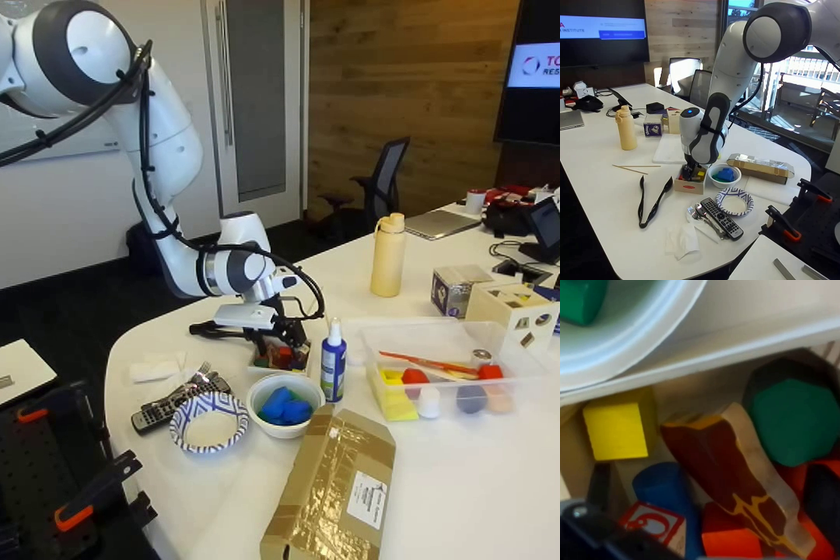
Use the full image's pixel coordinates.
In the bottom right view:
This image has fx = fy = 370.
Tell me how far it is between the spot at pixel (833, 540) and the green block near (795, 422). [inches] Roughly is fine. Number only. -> 2
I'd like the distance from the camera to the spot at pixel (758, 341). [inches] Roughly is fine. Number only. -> 5
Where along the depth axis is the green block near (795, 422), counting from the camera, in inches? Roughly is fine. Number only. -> 6
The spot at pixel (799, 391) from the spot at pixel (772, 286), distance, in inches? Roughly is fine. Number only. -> 2
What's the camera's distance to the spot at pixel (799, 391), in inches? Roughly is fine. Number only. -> 6
